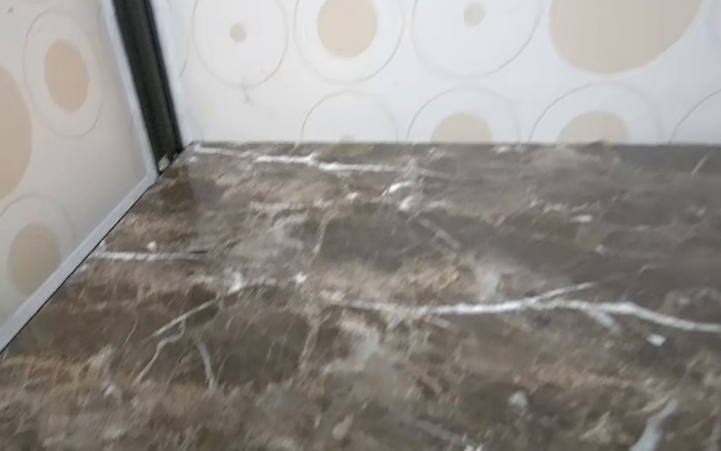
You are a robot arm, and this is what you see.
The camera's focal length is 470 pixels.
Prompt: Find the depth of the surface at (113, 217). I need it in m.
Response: 0.455 m

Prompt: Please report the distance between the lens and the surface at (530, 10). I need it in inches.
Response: 17.8 in

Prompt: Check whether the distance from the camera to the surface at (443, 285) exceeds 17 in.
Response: No

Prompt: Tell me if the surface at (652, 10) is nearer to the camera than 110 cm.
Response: Yes

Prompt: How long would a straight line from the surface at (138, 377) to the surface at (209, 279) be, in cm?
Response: 8.2 cm

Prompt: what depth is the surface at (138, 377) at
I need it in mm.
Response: 242 mm

